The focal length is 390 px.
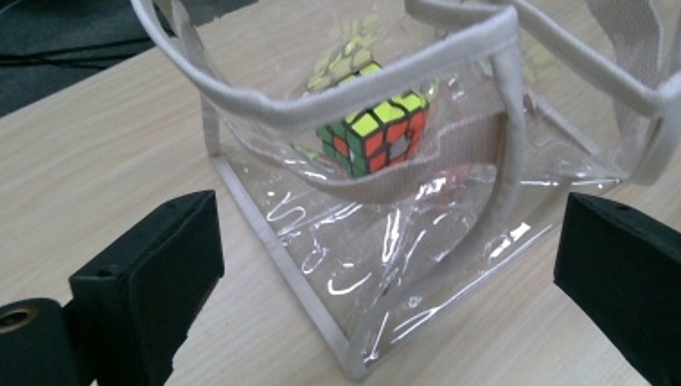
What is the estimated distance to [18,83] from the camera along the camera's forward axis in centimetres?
136.3

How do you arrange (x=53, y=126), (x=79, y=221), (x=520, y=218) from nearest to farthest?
1. (x=520, y=218)
2. (x=79, y=221)
3. (x=53, y=126)

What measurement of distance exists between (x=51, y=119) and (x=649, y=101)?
431 mm

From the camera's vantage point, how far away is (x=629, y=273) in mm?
71

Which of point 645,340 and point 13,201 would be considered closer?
point 645,340

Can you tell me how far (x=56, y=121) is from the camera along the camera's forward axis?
354mm

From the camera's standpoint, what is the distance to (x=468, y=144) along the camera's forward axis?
145 mm

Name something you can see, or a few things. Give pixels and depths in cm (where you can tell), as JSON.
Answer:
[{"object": "puzzle cube", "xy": [378, 137], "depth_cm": 25.5}, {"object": "clear bag", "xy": [396, 245]}]

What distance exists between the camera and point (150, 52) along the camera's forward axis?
0.394 m

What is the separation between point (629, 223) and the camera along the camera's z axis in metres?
0.073

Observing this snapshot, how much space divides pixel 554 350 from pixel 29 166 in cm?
41.6

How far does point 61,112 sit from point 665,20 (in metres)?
0.442

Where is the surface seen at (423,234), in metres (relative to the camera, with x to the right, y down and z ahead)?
(0.058, 0.029, 0.270)

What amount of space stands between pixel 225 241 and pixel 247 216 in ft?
0.077

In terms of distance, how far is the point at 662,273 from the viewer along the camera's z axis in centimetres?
6.4

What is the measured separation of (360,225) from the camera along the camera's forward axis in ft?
0.907

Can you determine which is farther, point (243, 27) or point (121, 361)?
point (243, 27)

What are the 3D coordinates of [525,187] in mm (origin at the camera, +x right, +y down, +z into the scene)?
(137, -4, 284)
